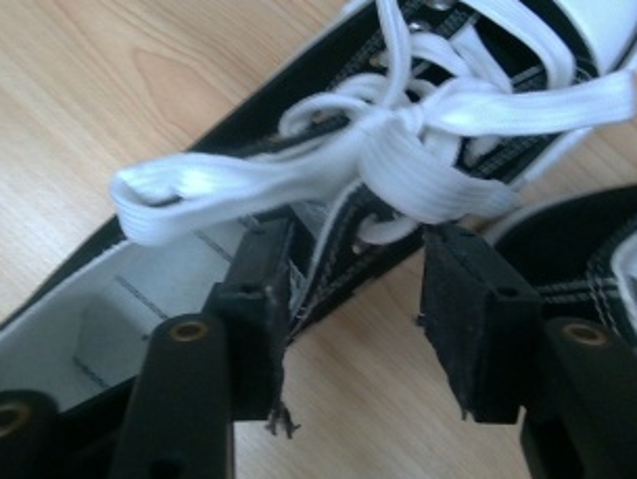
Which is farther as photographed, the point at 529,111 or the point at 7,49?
the point at 7,49

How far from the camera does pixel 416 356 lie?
173 mm

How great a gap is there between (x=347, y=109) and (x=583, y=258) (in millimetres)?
67

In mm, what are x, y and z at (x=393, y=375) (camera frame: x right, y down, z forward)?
(28, 51, 172)

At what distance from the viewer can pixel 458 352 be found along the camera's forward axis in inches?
3.36

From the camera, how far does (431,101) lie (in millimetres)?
111

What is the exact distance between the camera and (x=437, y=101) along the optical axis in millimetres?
111

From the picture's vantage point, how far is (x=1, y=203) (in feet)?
0.577

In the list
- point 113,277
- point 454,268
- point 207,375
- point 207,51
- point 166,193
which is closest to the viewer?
point 207,375

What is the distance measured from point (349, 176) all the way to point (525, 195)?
106 millimetres

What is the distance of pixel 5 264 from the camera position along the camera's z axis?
17.3 cm

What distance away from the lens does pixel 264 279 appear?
0.079 metres

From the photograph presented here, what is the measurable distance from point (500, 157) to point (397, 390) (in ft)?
0.301

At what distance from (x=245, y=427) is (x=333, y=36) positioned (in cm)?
14.1

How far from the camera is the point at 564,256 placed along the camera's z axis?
0.386ft

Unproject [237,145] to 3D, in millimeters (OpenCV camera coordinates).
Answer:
(-25, -29, 142)

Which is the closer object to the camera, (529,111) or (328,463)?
(529,111)

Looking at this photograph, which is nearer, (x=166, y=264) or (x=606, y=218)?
(x=606, y=218)

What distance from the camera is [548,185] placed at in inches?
7.22

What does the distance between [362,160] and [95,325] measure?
0.118 metres

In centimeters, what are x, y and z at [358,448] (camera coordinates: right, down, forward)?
(1.5, 7.7, 16.8)

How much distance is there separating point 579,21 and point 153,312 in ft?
0.562

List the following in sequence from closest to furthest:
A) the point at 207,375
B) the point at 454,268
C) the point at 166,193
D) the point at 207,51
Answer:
the point at 207,375
the point at 454,268
the point at 166,193
the point at 207,51
